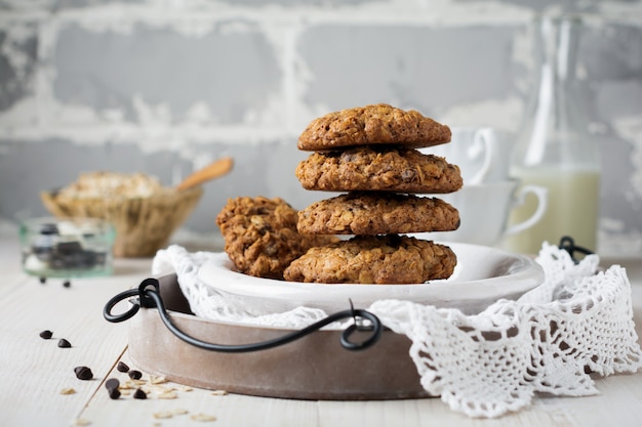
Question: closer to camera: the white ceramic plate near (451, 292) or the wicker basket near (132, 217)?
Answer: The white ceramic plate, it seems.

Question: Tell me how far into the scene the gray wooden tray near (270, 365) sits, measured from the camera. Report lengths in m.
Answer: About 0.602 metres from the camera.

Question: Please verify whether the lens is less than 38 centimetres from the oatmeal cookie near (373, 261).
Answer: No

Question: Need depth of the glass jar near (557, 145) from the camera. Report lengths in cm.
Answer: Roughly 104.6 centimetres from the viewpoint.

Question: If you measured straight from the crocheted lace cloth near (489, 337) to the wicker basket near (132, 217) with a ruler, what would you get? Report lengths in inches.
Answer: It's about 21.1 inches.

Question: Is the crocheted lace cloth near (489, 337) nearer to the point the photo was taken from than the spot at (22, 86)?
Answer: Yes

